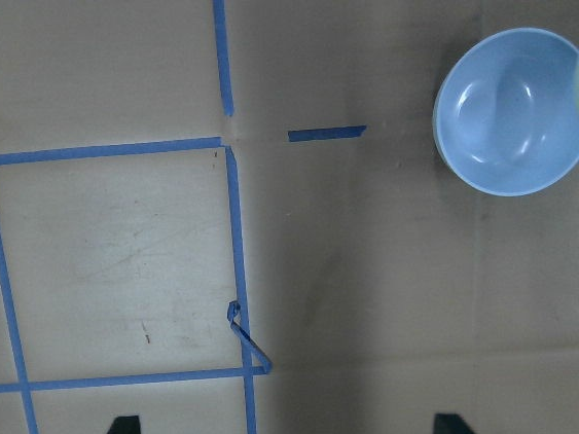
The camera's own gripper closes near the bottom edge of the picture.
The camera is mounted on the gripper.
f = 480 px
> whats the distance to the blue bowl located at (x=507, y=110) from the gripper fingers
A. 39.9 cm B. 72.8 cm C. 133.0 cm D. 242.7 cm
A. 39.9 cm
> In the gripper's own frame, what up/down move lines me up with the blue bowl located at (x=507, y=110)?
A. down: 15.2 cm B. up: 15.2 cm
B. up: 15.2 cm
